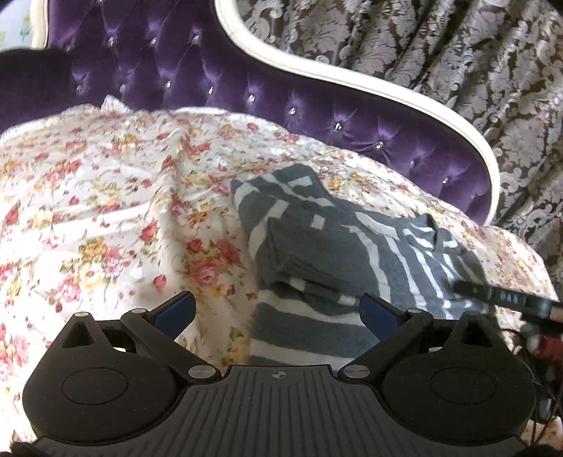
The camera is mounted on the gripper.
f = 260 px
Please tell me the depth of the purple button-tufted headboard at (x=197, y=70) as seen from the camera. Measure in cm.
46 centimetres.
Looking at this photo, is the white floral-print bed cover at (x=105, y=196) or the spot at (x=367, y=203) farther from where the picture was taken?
The spot at (x=367, y=203).
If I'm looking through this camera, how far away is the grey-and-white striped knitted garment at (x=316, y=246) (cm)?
23 centimetres.
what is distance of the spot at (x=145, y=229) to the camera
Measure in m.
0.21 metres.
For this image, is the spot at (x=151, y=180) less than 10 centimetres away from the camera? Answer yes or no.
No.
